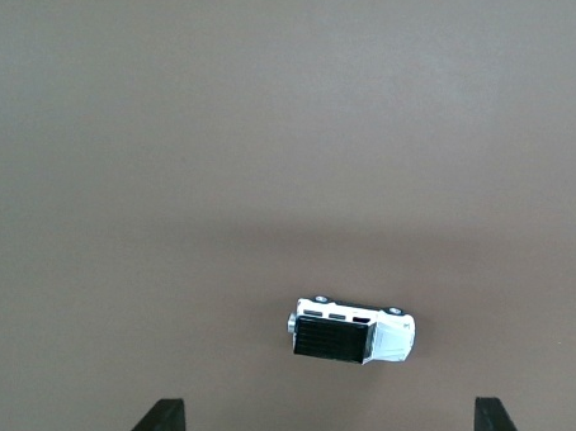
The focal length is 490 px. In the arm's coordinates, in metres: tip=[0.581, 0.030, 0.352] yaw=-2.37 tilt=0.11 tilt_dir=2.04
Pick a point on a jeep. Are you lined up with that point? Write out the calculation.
Jeep: pixel (354, 336)
Spot straight below the gripper: (362, 216)
Error right in the picture ≈ -0.008 m
Error up in the picture ≈ -0.112 m
Picture right, in the arm's axes = (cos(yaw), sin(yaw)) = (cos(-2.37), sin(-2.37)) = (-0.717, -0.697)
Picture up, in the arm's axes = (-sin(yaw), cos(yaw)) = (0.697, -0.717)
Move = error right × picture right + error up × picture up = -0.008 × (-0.717, -0.697) + (-0.112) × (0.697, -0.717) = (-0.072, 0.086) m
Goal = tip + move = (0.581, 0.030) + (-0.072, 0.086) = (0.509, 0.116) m
Distance to move = √((-0.072)² + 0.086²) = 0.112 m
Lined up (within 0.02 m)? 0.112 ≥ 0.02, so no
